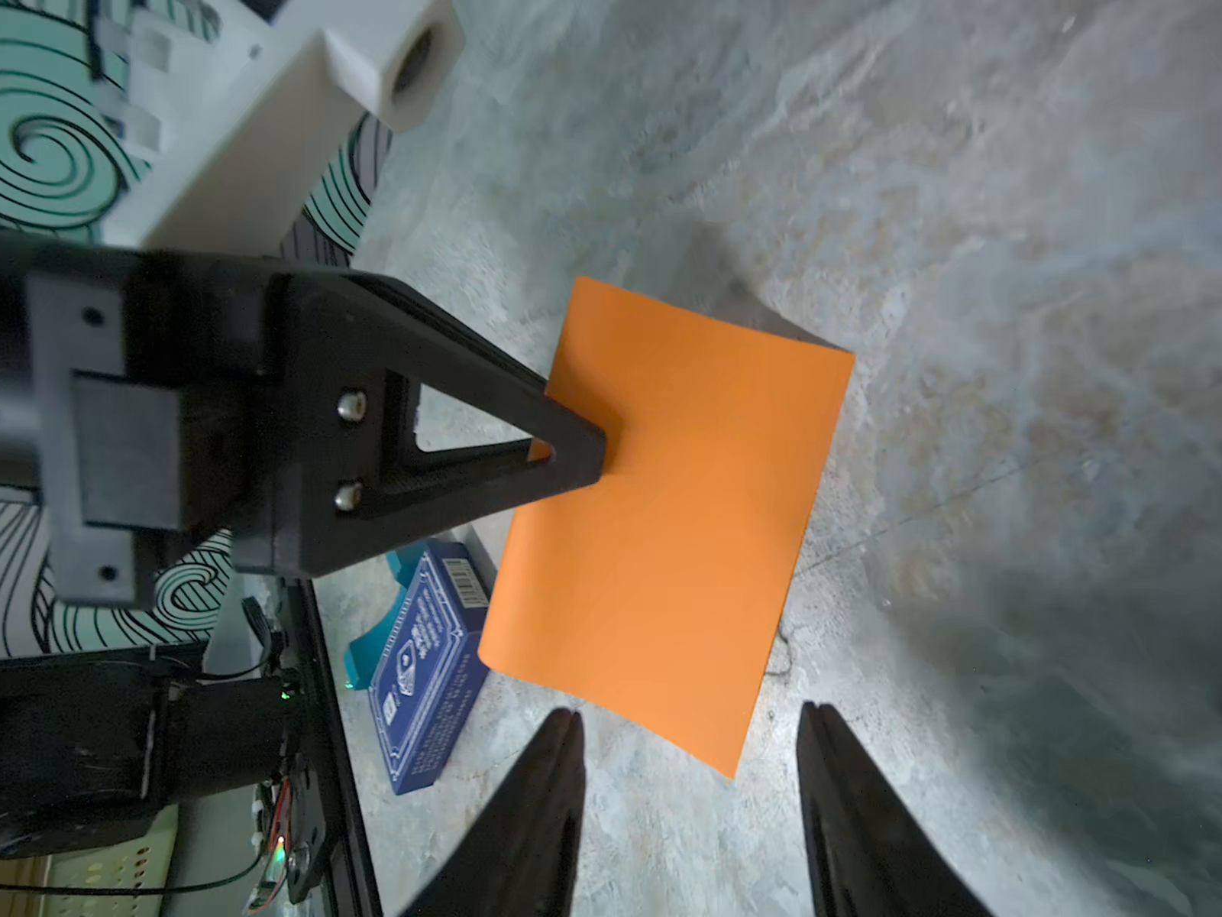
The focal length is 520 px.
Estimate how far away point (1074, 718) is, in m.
0.098
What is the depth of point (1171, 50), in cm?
10.2
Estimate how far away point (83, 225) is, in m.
0.408
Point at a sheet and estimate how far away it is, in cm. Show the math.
Pixel: (672, 525)
Endpoints: (604, 707), (716, 319)
Apparent size = √((716 − 604)² + (707 − 319)²) = 404 px
Actual size ≈ 11.5 cm
Distance from the camera = focal length × actual size / apparent size = 520 × 11.5 / 404 = 14.8 cm
